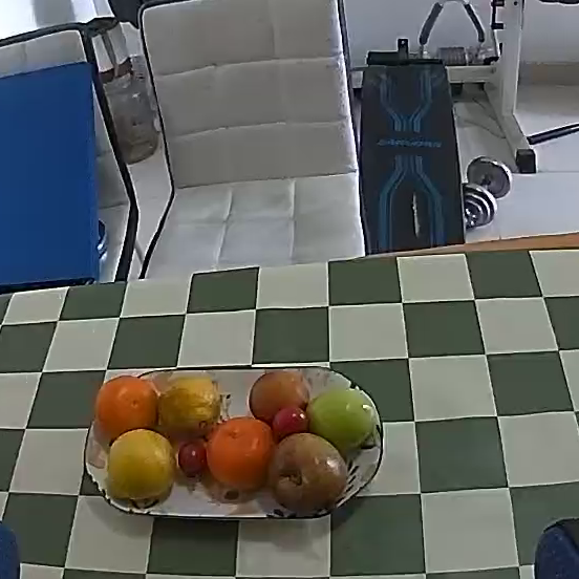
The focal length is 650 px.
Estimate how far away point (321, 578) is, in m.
0.506
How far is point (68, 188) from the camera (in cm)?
115.5
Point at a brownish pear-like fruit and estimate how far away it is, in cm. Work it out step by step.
Position in the image: (307, 470)
Edges: (295, 515), (321, 437)
Apparent span = sqrt((321 - 295)^2 + (515 - 437)^2) = 82 px
True span: about 6.5 cm
Depth = focal length * true span / apparent span = 650 * 6.5 / 82 = 51.5 cm
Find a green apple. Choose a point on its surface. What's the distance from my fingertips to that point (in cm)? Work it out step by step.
Where the fingertips would meet: pixel (278, 519), depth: about 12.9 cm
Green apple: pixel (341, 415), depth: about 54.3 cm
Forward = object depth - fingertip depth = 54.3 - 12.9 = 41.4 cm
Right of the fingertips: about 5.6 cm
Down from the fingertips: about 2.6 cm
Total distance = sqrt(forward^2 + right^2 + down^2) = sqrt(41.4^2 + 5.6^2 + 2.6^2) = 41.9 cm
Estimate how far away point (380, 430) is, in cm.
55.7
